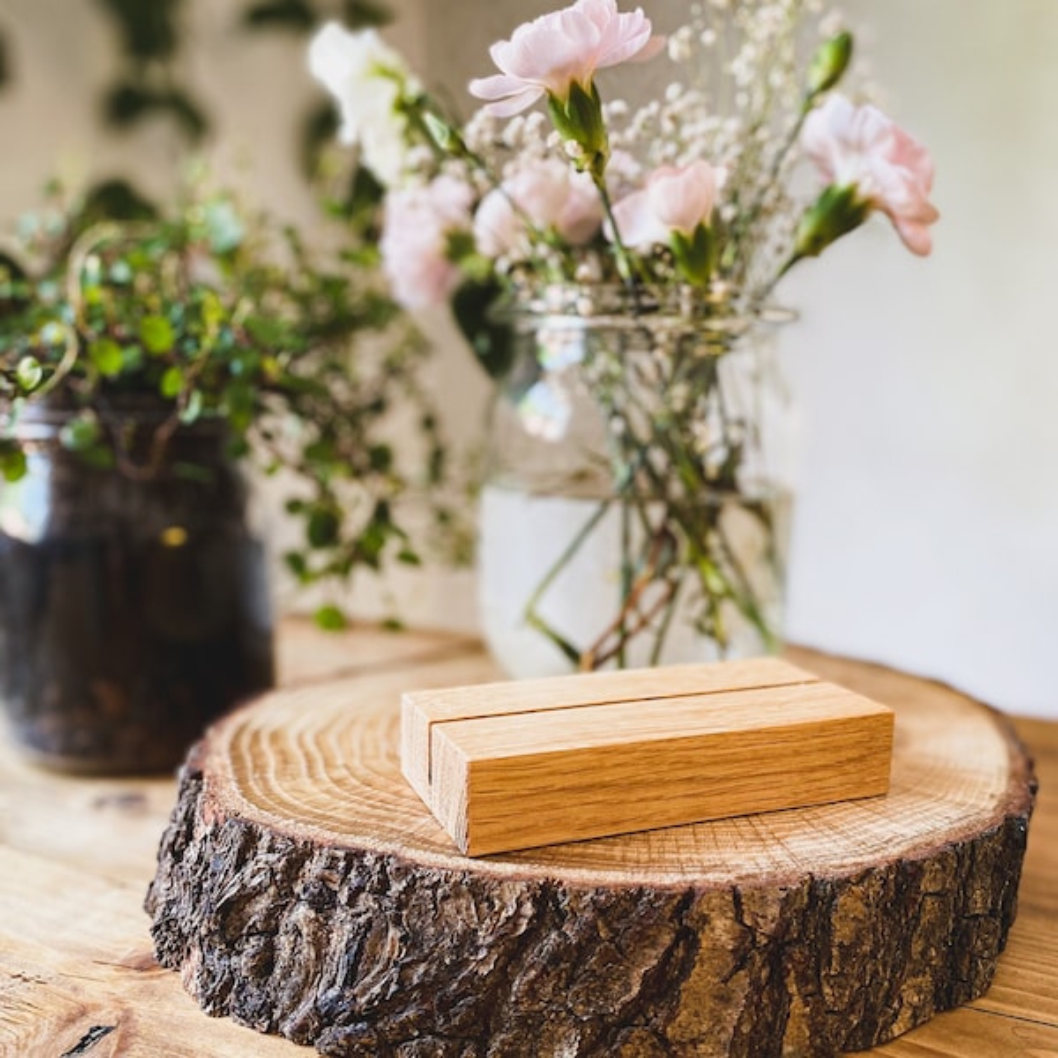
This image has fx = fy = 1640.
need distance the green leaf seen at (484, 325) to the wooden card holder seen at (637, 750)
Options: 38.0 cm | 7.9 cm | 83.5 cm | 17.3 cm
17.3 cm
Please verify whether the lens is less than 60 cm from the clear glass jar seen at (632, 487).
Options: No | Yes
Yes
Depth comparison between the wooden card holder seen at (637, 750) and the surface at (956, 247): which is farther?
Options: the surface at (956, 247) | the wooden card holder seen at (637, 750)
the surface at (956, 247)
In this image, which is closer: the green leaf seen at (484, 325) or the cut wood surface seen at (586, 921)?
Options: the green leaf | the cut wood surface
the cut wood surface
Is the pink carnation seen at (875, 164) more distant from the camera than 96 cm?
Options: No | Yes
No
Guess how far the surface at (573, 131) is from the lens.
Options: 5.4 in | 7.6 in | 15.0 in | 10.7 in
15.0 in
